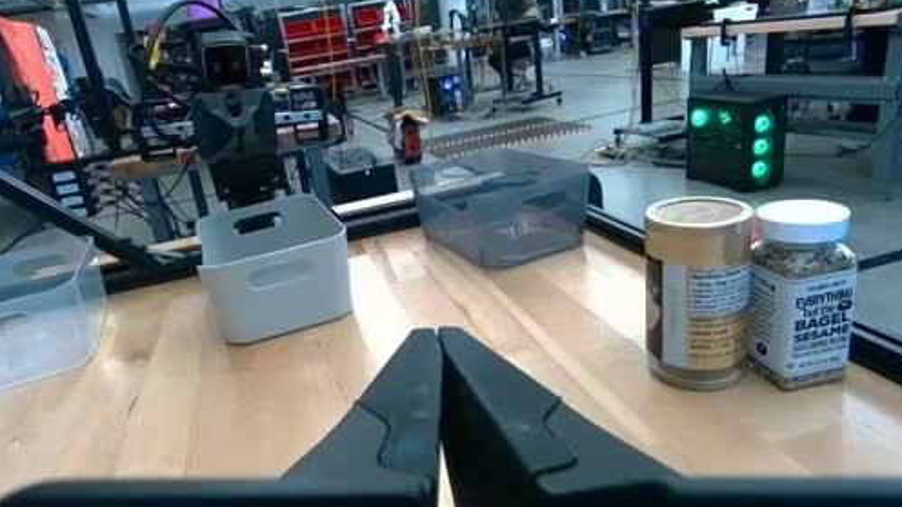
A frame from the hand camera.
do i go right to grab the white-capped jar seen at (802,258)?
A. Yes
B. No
A. Yes
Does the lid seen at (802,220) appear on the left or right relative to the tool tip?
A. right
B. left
A. right
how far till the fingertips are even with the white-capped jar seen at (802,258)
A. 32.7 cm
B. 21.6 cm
B. 21.6 cm
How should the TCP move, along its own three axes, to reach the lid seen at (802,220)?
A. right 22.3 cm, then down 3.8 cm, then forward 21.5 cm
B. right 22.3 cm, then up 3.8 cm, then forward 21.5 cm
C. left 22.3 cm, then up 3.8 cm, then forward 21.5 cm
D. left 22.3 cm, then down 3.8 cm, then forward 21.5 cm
A. right 22.3 cm, then down 3.8 cm, then forward 21.5 cm
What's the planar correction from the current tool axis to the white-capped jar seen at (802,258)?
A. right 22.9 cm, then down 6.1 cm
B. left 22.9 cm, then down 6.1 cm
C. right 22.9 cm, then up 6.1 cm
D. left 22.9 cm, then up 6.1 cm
A. right 22.9 cm, then down 6.1 cm
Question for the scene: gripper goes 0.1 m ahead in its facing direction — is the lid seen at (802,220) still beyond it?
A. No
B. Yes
B. Yes
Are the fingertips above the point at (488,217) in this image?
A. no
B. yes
A. no
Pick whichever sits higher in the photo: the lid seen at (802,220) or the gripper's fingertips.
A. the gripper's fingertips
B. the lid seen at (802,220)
B. the lid seen at (802,220)
